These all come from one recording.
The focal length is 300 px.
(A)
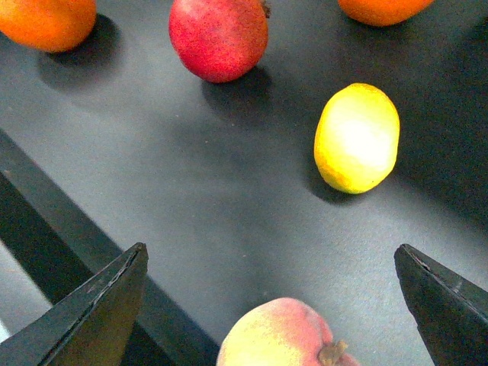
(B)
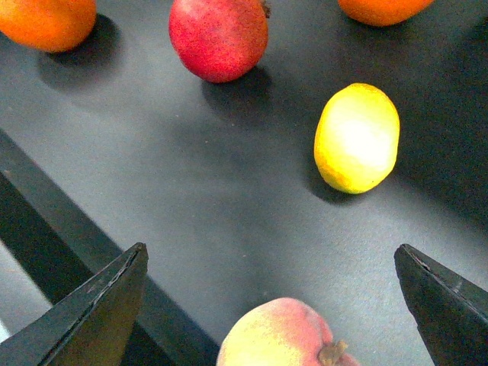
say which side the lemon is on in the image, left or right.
Right

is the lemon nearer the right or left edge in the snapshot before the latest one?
Right

